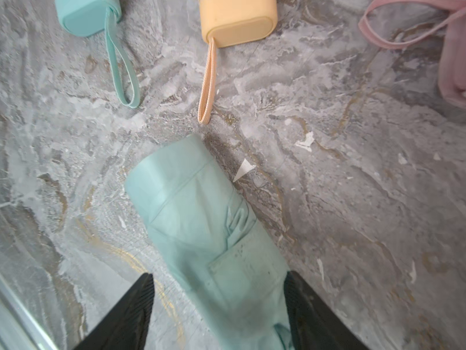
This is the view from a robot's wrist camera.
To center the handle at (112, 43) on the gripper's axis, what sideways and vertical motion is required? A rough figure will do. Answer: To point right at the handle at (112, 43), I need to shift 9cm left and 11cm up.
How far must the jaws travel forward to reach the level of the handle at (112, 43)? A rough figure will do. Answer: In the gripper's forward direction, the gap from the tips to the handle at (112, 43) measures 13cm.
